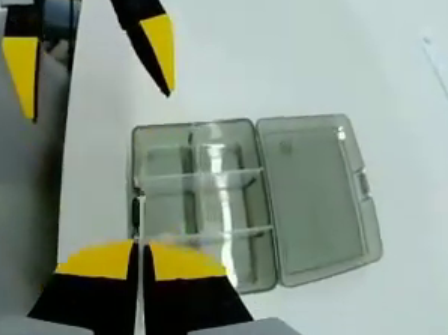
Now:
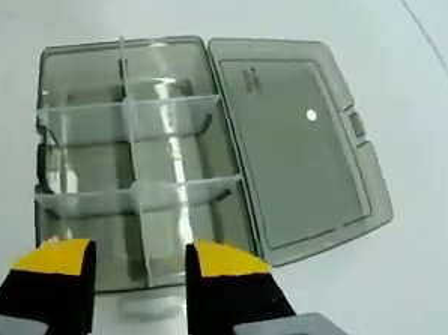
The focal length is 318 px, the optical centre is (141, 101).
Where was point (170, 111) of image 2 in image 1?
[224, 178]
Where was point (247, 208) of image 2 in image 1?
[274, 247]
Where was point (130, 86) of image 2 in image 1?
[195, 150]
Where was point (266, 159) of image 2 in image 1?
[292, 211]
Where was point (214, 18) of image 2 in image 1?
[260, 88]
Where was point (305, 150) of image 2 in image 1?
[321, 204]
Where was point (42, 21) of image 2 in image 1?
[121, 87]
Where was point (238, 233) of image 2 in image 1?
[267, 263]
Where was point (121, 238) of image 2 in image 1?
hidden
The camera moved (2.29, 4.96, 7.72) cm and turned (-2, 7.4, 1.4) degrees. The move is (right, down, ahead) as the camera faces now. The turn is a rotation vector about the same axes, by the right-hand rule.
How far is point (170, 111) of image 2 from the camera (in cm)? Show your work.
Match in image 1: (224, 178)
Lens distortion: too large to triangulate
Estimated depth ≈ 19.7 cm
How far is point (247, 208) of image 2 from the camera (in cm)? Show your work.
Match in image 1: (274, 247)
Lens distortion: too large to triangulate
Estimated depth ≈ 16.4 cm
